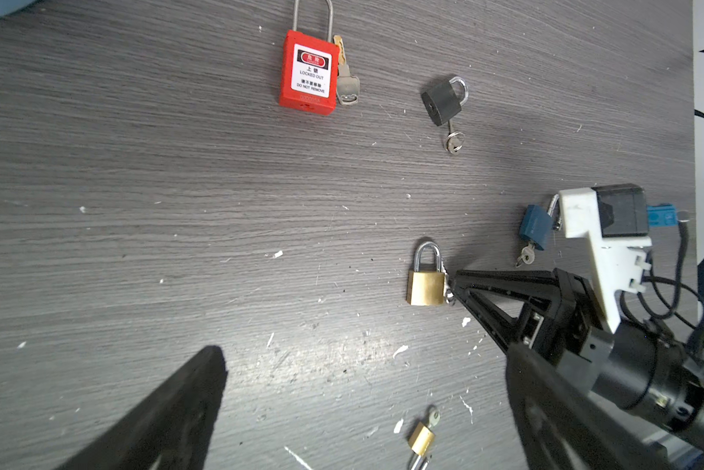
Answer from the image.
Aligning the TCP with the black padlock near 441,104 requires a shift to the right.
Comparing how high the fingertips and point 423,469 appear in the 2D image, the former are higher.
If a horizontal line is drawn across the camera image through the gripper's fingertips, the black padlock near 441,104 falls above it.
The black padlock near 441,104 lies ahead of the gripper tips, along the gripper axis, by 209 millimeters.
